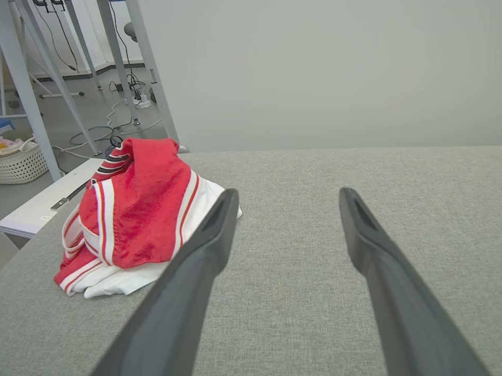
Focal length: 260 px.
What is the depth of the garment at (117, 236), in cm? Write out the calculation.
Physical span ~ 17.1 cm
Opposite edges: (71, 295), (179, 158)
Apparent span = sqrt((179 - 71)**2 + (295 - 158)**2) = 174 px
Depth = focal length * physical span / apparent span = 260 * 17.1 / 174 = 25.6 cm
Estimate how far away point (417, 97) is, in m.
0.607
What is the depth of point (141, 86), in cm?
199.3
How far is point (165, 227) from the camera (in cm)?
24.4
